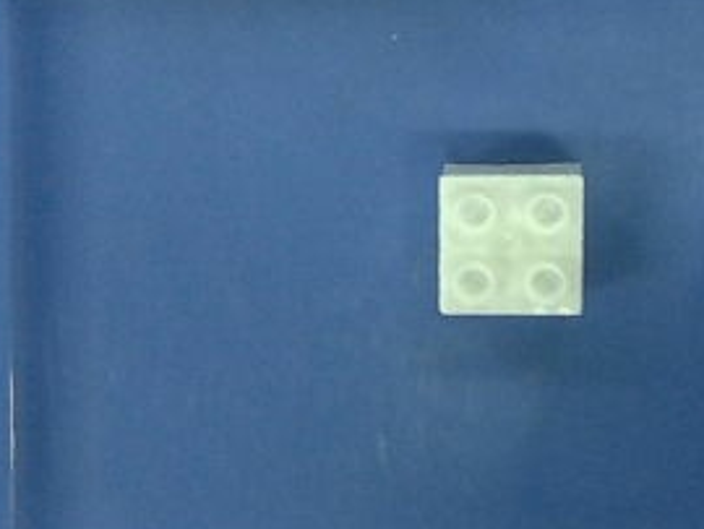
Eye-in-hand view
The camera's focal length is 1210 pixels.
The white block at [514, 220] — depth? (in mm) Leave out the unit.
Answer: 298
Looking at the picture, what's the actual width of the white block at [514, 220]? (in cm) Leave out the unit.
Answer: 3.5
